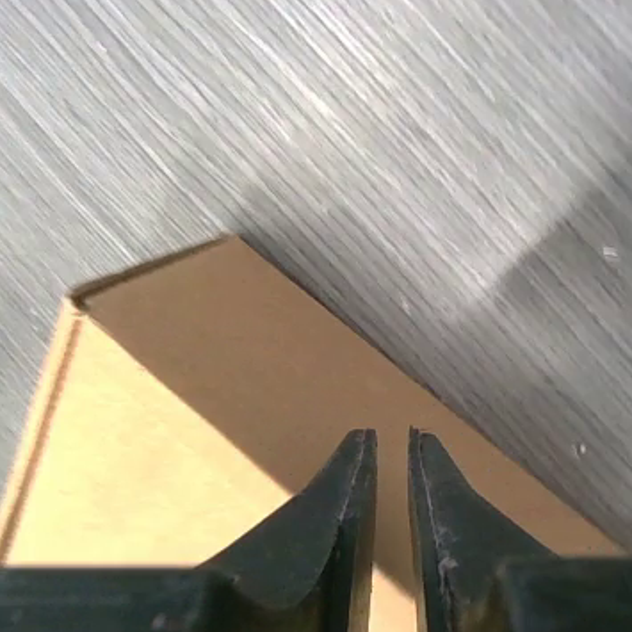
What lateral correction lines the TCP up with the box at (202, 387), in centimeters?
The arm's lateral step to align the jaws with the box at (202, 387) is 4.2 centimeters left.

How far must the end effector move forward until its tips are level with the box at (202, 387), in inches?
Only counting the approach direction, the box at (202, 387) is forward of the fingertip plane by 0.6 inches.

